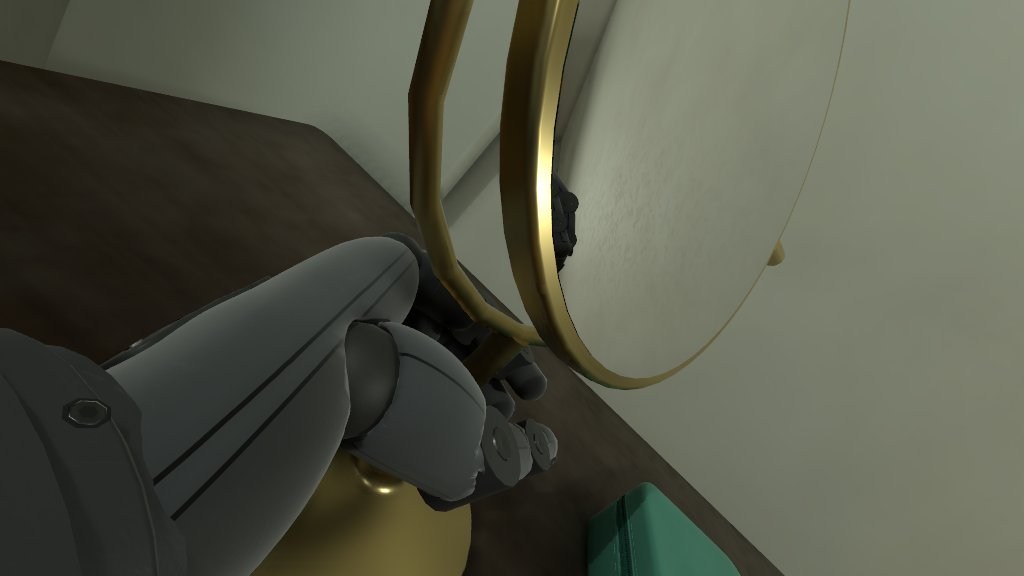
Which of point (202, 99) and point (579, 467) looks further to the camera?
point (202, 99)

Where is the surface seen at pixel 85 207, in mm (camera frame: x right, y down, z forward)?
(-187, -35, 179)

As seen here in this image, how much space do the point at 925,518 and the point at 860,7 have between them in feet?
1.898

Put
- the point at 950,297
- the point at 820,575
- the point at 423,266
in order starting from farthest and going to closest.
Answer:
the point at 820,575, the point at 950,297, the point at 423,266

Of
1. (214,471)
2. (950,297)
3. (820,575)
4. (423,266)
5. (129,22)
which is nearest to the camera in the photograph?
(214,471)

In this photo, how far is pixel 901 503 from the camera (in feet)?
1.617

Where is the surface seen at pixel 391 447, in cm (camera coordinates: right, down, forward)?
(-2.5, 3.4, 8.6)

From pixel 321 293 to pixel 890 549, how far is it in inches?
29.19

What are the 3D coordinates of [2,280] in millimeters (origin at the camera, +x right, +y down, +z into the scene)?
(-172, -3, 138)

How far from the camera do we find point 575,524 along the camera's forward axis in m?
0.265

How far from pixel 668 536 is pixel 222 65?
2.029 ft

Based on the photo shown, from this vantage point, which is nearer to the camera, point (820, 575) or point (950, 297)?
point (950, 297)

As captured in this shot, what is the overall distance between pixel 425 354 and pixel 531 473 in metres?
0.073

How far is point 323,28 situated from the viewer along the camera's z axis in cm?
43.3

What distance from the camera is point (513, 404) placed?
18.6cm

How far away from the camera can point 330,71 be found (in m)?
0.443

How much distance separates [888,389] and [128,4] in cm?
96.9

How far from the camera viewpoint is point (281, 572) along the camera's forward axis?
0.419 ft

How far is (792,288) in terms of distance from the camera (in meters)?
0.455

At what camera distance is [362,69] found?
0.436 meters

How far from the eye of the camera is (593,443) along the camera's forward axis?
36.7cm

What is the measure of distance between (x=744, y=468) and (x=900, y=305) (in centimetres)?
25.6
